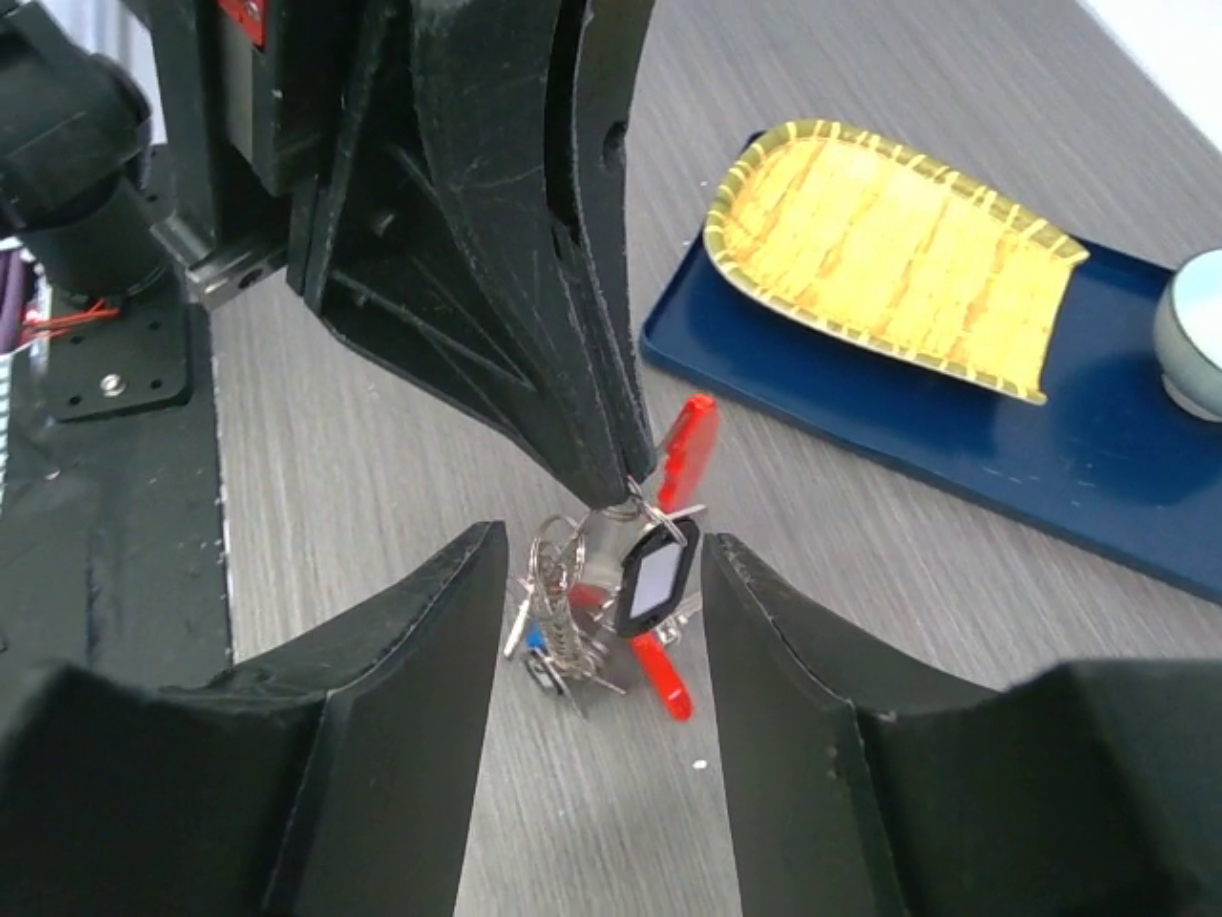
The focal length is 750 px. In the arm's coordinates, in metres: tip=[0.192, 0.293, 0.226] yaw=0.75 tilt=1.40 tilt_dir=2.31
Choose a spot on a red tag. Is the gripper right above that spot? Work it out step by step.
Red tag: pixel (690, 444)
Where the gripper would land: (576, 735)
Offset right in the image ≈ 0.032 m
Offset up in the image ≈ 0.065 m
Image right, in the arm's axes = (cos(yaw), sin(yaw)) = (cos(0.75), sin(0.75)) = (0.732, 0.682)
Image up, in the arm's axes = (-sin(yaw), cos(yaw)) = (-0.682, 0.732)
Move = offset right × image right + offset up × image up = 0.032 × (0.732, 0.682) + 0.065 × (-0.682, 0.732) = (-0.021, 0.069) m
Target = tip + move = (0.192, 0.293) + (-0.021, 0.069) = (0.171, 0.362) m
Distance to move = √((-0.021)² + 0.069²) = 0.072 m
Lined up (within 0.02 m)? 0.072 ≥ 0.02, so no
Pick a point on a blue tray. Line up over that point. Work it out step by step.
Blue tray: pixel (1110, 469)
Where the gripper would land: (576, 735)
Offset right in the image ≈ 0.289 m
Offset up in the image ≈ 0.140 m
Image right, in the arm's axes = (cos(yaw), sin(yaw)) = (cos(0.75), sin(0.75)) = (0.732, 0.682)
Image up, in the arm's axes = (-sin(yaw), cos(yaw)) = (-0.682, 0.732)
Move = offset right × image right + offset up × image up = 0.289 × (0.732, 0.682) + 0.140 × (-0.682, 0.732) = (0.116, 0.300) m
Target = tip + move = (0.192, 0.293) + (0.116, 0.300) = (0.308, 0.593) m
Distance to move = √(0.116² + 0.300²) = 0.322 m
Lined up to begin with (within 0.02 m)? 0.322 ≥ 0.02, so no
